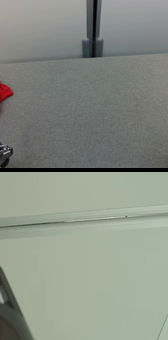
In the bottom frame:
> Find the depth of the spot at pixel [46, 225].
approximately 78.0 centimetres
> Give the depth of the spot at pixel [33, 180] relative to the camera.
approximately 68.1 centimetres
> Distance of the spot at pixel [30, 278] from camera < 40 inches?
yes
